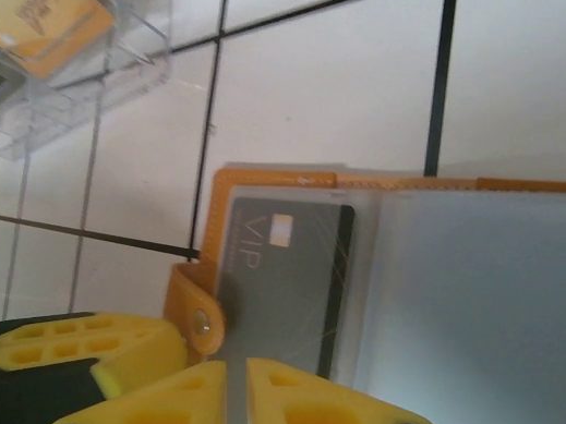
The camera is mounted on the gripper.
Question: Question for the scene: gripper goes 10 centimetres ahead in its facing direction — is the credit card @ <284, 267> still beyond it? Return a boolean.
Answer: False

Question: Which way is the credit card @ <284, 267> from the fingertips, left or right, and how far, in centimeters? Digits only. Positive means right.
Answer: 1.7

